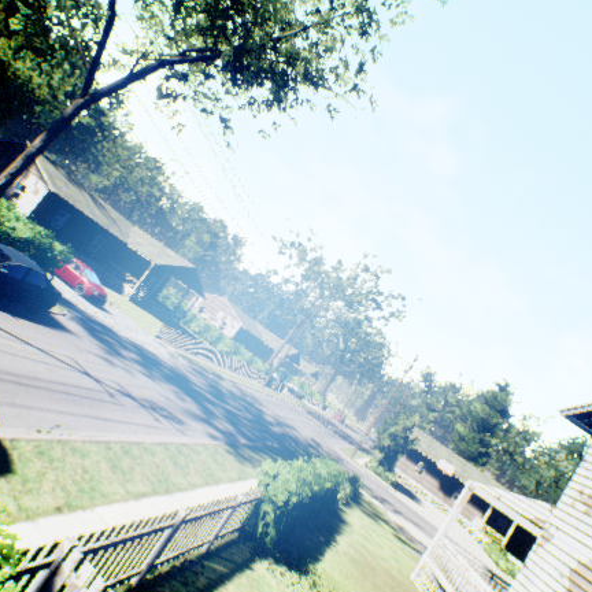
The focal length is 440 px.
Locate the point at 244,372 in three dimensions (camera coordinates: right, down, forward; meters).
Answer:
(-5.57, 8.29, 47.45)

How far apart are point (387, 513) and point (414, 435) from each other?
3171 cm

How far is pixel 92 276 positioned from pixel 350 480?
20.1 metres

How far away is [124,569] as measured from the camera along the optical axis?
6222 mm

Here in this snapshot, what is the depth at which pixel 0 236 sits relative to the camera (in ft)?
61.7

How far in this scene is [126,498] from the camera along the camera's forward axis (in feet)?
28.4

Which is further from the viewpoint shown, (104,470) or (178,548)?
(104,470)

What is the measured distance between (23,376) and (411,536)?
2307 centimetres

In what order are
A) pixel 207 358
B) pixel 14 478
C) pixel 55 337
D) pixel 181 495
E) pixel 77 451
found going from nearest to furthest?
1. pixel 14 478
2. pixel 77 451
3. pixel 181 495
4. pixel 55 337
5. pixel 207 358

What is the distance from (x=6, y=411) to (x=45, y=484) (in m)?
2.45

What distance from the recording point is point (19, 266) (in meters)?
15.3

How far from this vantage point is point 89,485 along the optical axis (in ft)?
26.9

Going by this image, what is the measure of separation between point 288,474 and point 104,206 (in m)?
42.7

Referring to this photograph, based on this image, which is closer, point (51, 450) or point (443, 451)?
point (51, 450)

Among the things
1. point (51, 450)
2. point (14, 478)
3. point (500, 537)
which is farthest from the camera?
point (500, 537)

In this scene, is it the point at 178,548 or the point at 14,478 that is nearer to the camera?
the point at 14,478

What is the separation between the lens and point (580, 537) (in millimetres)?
11576

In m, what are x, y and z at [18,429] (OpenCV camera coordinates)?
(-5.48, 2.65, 8.63)

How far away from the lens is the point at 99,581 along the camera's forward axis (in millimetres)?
4348

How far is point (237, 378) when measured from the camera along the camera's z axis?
134 feet

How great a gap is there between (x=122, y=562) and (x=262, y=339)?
7168cm

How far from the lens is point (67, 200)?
36.5 meters

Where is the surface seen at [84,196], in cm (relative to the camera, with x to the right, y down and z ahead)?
(-2018, -942, 4163)
